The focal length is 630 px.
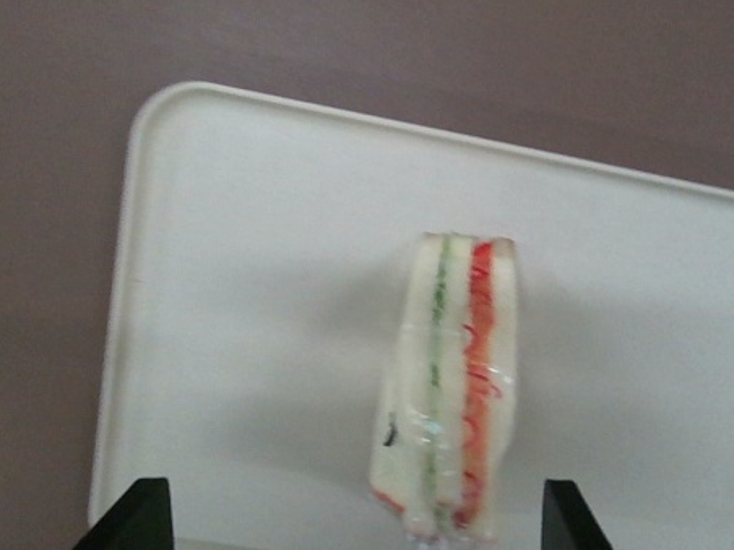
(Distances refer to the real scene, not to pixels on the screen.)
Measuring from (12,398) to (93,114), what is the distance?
0.158 metres

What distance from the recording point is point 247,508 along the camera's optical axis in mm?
353

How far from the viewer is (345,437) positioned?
344 mm

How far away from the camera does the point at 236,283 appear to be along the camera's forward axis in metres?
0.331

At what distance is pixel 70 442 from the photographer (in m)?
0.351

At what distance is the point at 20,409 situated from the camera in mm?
348

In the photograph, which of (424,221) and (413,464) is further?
(424,221)

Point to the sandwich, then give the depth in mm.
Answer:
(444,391), 271 mm

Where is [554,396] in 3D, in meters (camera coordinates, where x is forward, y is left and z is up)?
(0.337, -0.103, -0.067)

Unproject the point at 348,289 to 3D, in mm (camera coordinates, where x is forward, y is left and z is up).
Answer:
(330, 9, -8)

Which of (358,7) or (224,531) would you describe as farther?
(224,531)

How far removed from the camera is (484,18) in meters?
0.306

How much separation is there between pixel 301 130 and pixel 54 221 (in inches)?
5.29

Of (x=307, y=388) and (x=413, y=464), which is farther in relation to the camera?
(x=307, y=388)

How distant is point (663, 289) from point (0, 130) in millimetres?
348

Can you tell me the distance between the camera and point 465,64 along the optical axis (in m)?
0.310

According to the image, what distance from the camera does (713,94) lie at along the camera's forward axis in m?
0.308

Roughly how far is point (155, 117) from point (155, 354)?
0.122 m
